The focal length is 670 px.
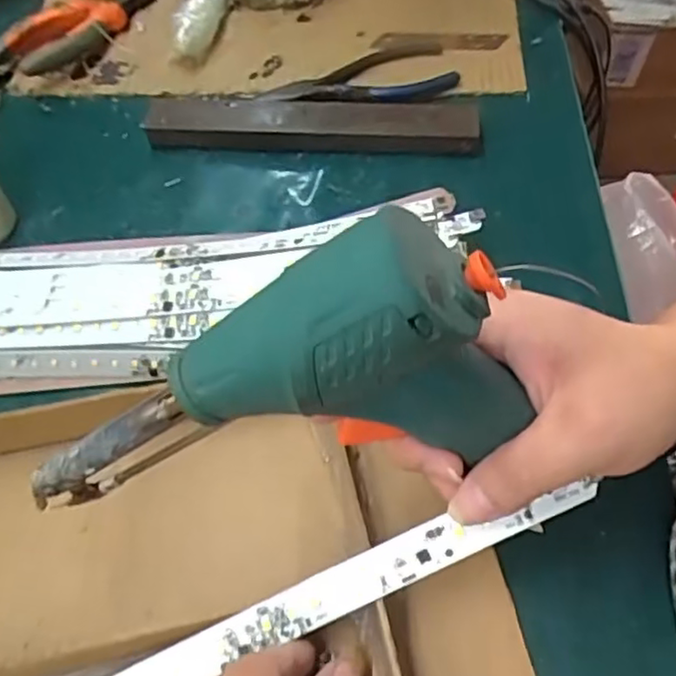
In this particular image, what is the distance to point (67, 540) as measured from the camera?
0.303m

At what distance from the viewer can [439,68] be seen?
0.461 m

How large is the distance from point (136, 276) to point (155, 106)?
0.166m

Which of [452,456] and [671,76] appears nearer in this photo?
[452,456]

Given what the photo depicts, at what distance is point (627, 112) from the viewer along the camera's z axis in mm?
1258

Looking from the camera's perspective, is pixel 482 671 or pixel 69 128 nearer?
pixel 482 671

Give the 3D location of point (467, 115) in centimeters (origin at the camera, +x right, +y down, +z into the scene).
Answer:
(8.3, -14.1, 42.7)

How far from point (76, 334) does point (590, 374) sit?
0.817 feet

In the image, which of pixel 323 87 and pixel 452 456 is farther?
pixel 323 87

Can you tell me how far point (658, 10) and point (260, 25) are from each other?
1130 mm

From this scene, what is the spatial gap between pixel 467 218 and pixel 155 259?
168 mm

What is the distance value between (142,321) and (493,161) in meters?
0.236

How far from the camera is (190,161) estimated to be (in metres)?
0.441

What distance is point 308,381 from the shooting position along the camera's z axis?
0.608ft

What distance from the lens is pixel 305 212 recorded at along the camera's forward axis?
40.8 cm

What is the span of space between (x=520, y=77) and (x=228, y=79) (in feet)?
0.659

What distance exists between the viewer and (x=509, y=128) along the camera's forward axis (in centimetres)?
43.0

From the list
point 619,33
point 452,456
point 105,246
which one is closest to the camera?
point 452,456

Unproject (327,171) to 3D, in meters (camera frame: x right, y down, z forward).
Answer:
(-0.007, -0.105, 0.425)

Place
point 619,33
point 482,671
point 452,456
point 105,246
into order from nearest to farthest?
point 452,456 → point 482,671 → point 105,246 → point 619,33

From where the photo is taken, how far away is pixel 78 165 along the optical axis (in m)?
0.449

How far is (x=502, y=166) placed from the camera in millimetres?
420

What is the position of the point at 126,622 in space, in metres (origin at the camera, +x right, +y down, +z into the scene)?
(-0.089, 0.120, 0.279)
